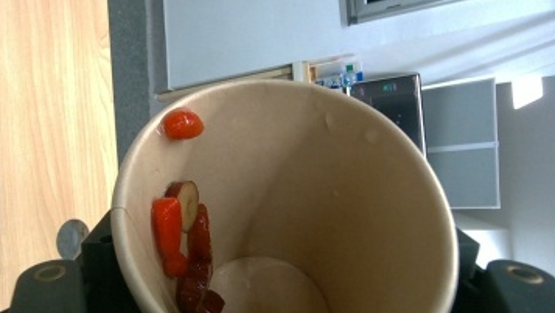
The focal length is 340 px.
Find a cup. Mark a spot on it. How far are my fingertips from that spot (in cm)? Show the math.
Where the fingertips would meet: at (260, 203), depth: about 11.2 cm
Cup: at (322, 196), depth: about 12.0 cm
Forward = object depth - fingertip depth = 12.0 - 11.2 = 0.8 cm
Right of the fingertips: about 2.3 cm
Down from the fingertips: about -0.2 cm
Straight-line distance = sqrt(forward^2 + right^2 + down^2) = sqrt(0.8^2 + 2.3^2 + (-0.2)^2) = 2.4 cm
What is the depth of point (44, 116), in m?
0.369
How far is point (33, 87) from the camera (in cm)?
35.8
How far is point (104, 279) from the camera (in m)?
0.074
